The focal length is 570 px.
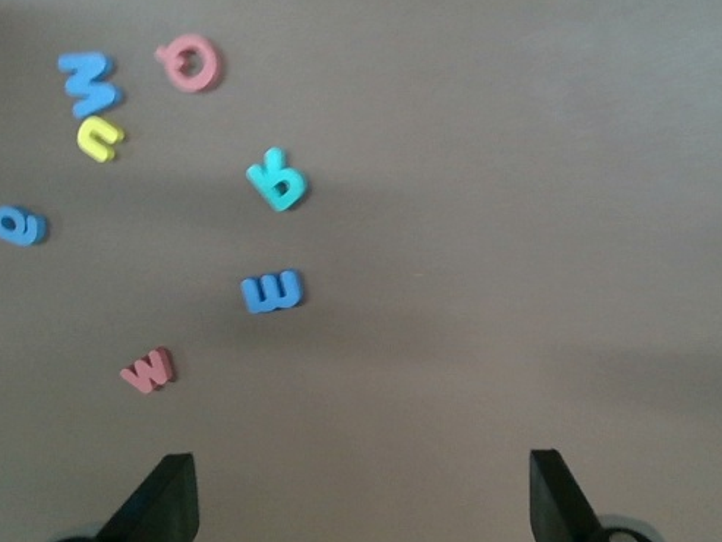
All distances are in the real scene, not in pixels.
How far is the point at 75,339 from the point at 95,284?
4.7 cm

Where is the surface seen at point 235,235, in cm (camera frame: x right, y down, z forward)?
(-8.2, -2.4, 37.8)

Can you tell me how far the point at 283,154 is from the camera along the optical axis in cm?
35.7

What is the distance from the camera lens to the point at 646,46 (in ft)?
0.99

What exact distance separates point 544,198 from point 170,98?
0.24 metres

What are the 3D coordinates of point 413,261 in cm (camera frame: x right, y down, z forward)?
(3.4, -0.6, 36.0)

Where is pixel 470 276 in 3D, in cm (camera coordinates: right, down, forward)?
(7.0, 0.3, 35.5)

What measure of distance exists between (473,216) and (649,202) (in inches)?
4.11

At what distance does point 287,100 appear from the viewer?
0.35 m

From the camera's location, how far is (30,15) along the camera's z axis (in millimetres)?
367

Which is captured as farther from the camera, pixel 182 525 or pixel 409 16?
pixel 409 16

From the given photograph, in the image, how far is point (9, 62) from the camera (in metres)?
0.38

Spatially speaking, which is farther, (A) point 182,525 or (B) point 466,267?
(B) point 466,267

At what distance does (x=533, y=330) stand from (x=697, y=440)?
12.9 cm

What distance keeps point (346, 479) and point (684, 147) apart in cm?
31.1

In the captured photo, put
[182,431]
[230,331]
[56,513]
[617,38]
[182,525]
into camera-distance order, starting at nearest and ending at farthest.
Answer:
[182,525]
[617,38]
[230,331]
[182,431]
[56,513]

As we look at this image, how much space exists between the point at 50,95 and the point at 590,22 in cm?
34.0

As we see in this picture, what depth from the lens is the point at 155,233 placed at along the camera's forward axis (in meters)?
0.39

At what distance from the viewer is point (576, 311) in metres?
0.35

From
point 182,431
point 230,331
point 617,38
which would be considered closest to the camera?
point 617,38

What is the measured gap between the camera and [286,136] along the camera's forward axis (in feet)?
1.17

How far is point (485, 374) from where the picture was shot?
0.37 metres

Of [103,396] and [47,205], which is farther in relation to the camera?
[103,396]
